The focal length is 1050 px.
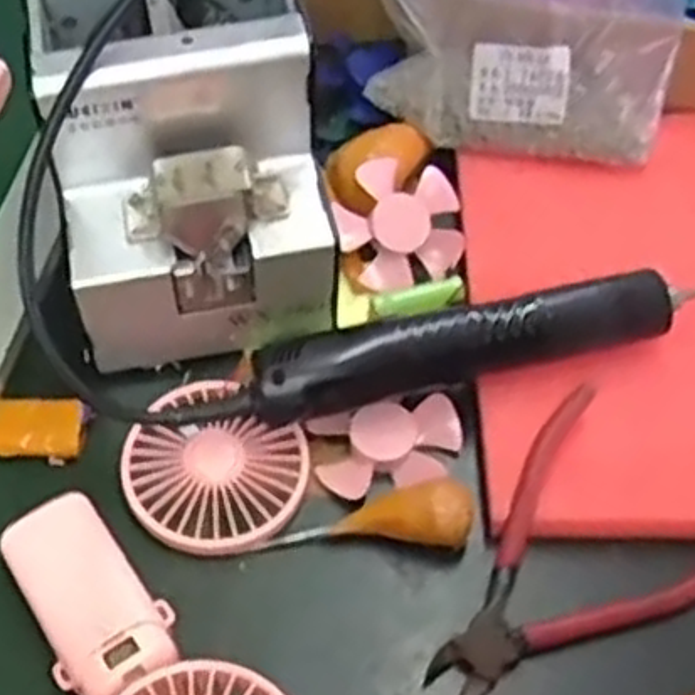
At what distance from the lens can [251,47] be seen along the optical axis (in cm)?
45.1

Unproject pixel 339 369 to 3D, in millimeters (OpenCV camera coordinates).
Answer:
(-5, 10, 481)

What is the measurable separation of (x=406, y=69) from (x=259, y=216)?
6.47 inches

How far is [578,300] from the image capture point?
1.616ft

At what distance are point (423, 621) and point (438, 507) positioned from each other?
50 mm

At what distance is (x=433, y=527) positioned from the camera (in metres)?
0.468

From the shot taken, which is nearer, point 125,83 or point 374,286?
point 125,83

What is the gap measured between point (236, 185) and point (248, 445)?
122 mm

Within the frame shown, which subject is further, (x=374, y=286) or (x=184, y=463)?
(x=374, y=286)

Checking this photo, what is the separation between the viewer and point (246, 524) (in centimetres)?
47.5

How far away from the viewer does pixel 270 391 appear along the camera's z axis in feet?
1.561

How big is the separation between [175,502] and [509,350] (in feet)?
0.553

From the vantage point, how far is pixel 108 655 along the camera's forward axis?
0.418 meters

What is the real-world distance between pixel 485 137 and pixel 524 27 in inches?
2.35

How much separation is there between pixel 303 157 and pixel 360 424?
130 mm

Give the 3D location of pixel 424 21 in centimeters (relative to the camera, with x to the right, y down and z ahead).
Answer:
(4.1, -18.0, 58.5)

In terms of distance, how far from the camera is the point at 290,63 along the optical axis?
18.33 inches

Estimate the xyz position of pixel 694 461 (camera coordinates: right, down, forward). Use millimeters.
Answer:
(154, 51, 489)

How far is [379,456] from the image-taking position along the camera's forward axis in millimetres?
497

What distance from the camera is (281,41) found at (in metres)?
0.453

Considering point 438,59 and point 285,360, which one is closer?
point 285,360
